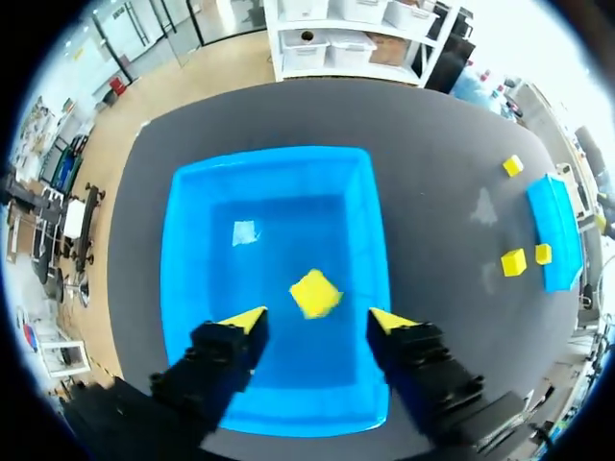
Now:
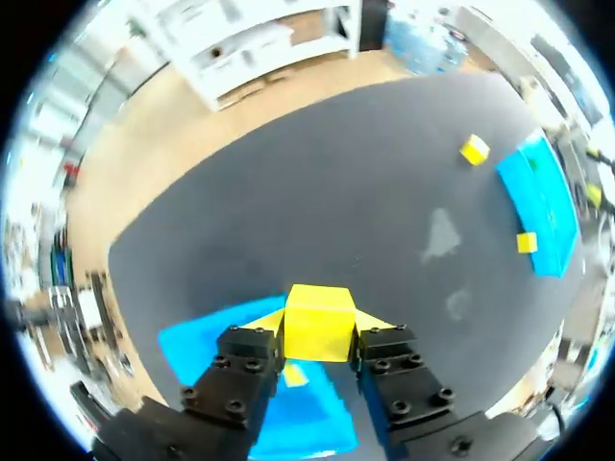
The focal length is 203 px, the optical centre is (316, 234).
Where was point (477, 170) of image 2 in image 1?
[512, 181]
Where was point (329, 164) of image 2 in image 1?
[410, 121]
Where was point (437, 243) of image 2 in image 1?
[481, 211]
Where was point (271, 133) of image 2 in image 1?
[369, 86]
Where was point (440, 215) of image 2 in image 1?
[484, 194]
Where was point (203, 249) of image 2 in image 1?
[275, 131]
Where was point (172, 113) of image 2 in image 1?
[238, 75]
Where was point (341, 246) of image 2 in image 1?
[410, 174]
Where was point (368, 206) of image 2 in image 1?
[435, 158]
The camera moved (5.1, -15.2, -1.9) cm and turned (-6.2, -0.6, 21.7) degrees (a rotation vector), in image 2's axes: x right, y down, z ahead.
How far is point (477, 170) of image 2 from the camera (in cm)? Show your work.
Same point in image 1: (512, 181)
Lens distortion: too large to triangulate
Depth ≈ 23.3 cm
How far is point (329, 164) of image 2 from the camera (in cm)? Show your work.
Same point in image 1: (410, 121)
Lens distortion: too large to triangulate
Depth ≈ 24.6 cm
